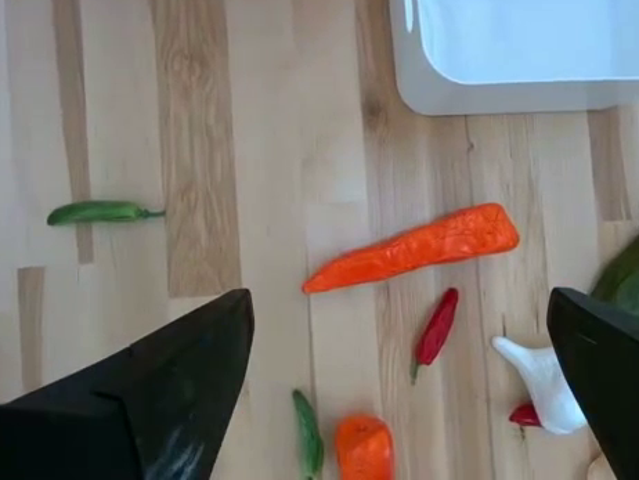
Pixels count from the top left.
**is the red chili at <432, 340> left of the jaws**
no

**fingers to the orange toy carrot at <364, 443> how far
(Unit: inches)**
approx. 7.6 in

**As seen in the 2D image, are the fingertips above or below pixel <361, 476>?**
above

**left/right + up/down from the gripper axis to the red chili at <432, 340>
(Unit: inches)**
right by 1.5 in, down by 4.7 in

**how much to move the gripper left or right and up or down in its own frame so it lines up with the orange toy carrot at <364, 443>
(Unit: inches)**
left by 0.3 in, down by 6.2 in

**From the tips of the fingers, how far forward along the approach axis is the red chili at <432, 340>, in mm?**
approx. 164 mm

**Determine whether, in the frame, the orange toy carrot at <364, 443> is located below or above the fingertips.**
below

